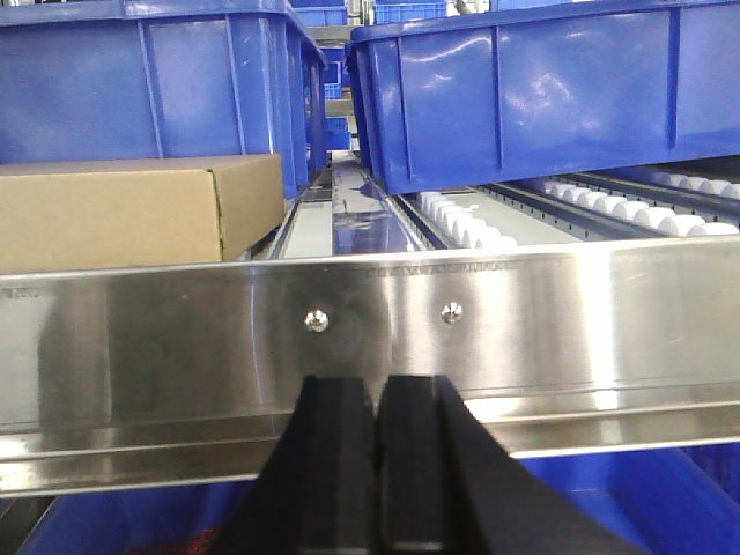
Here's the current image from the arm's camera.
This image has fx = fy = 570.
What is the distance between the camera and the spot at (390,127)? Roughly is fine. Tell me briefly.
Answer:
Roughly 61 cm from the viewpoint.
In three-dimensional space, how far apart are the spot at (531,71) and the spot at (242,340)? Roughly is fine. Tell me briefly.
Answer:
Approximately 48 cm.
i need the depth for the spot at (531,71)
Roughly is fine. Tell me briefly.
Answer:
Maybe 60 cm.
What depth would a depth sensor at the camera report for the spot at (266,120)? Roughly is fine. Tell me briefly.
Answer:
Around 46 cm.
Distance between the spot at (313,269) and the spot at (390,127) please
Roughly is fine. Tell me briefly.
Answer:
About 41 cm.
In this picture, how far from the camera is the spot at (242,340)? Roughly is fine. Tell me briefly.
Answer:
About 24 cm.
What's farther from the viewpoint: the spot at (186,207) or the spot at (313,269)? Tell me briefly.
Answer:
Farther: the spot at (186,207)
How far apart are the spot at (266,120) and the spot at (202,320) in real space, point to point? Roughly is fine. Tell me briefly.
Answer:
Best guess: 26 cm.
